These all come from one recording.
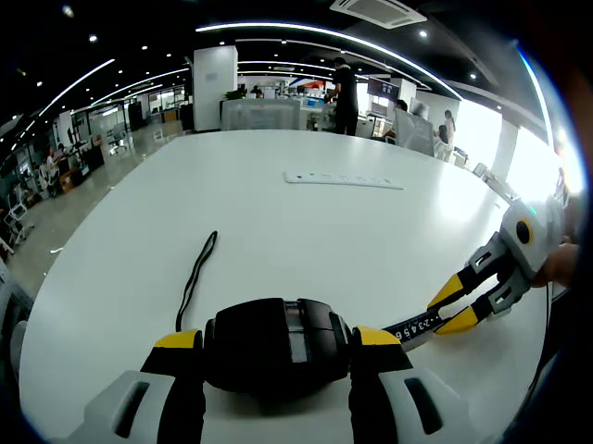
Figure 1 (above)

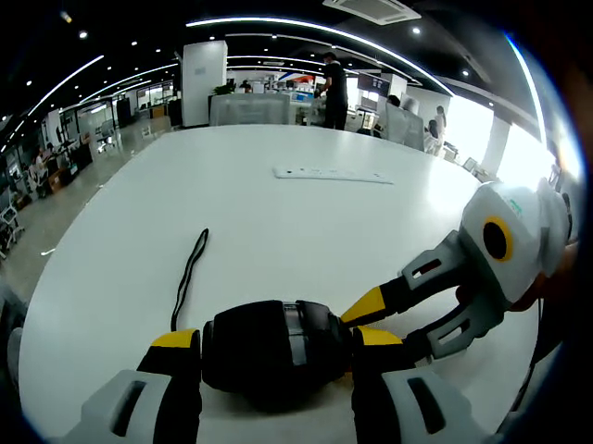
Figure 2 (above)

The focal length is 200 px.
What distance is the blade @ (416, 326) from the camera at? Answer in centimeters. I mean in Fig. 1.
14.7
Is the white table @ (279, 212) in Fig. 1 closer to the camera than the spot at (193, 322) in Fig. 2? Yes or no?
No
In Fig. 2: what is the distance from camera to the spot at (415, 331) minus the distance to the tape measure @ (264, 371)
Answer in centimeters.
4.6
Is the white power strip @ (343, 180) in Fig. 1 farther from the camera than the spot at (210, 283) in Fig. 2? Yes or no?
Yes
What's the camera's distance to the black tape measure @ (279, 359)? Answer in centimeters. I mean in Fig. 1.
6.5
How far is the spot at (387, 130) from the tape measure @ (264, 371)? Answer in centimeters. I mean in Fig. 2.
156.9
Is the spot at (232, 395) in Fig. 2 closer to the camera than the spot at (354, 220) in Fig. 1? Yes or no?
Yes
